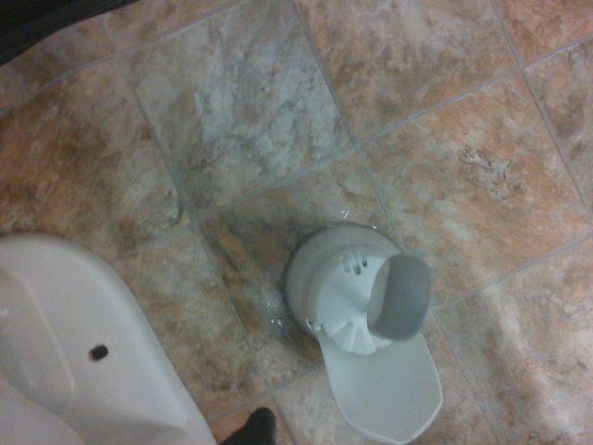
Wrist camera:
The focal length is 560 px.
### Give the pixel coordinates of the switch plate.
Can't see any switch plate.

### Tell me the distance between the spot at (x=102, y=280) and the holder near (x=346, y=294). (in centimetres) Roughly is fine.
29 cm.

